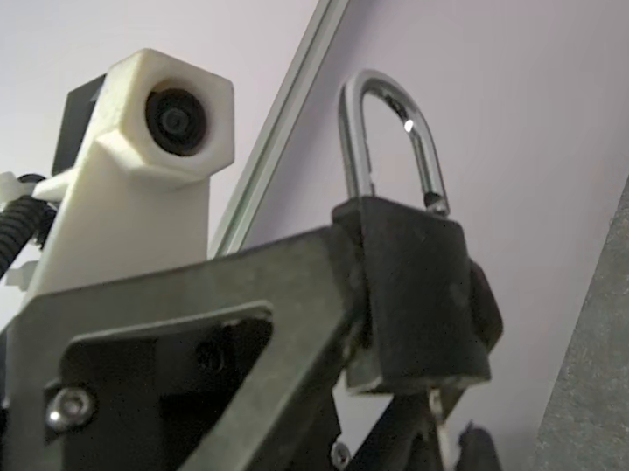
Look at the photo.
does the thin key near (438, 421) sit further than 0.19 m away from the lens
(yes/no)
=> no
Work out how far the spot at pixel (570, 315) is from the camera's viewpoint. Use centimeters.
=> 68.6 cm
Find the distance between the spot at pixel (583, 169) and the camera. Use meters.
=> 0.668 m
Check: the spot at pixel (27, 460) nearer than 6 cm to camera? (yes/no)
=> no
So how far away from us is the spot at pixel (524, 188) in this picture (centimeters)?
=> 67.3 cm
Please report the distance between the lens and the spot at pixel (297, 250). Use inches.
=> 3.9 in
